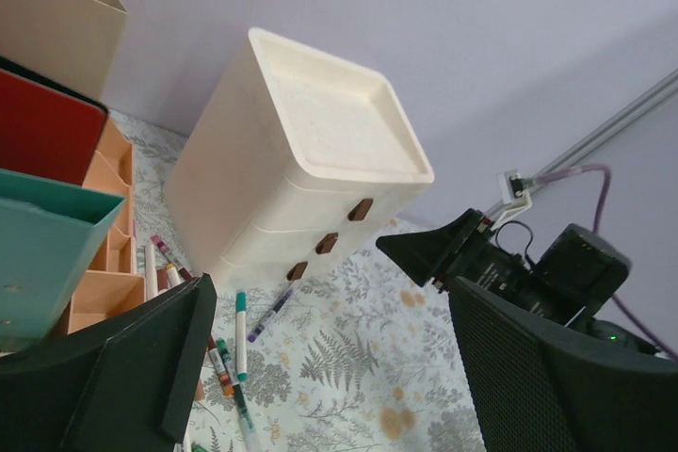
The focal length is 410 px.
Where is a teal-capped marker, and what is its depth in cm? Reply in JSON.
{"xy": [240, 296], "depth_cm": 57.0}
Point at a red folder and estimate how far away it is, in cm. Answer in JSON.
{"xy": [18, 124], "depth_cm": 22.7}
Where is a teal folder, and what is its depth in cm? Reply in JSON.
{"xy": [21, 223], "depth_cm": 17.6}
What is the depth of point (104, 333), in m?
0.089
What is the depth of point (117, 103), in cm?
62.9
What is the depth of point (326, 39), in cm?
61.0
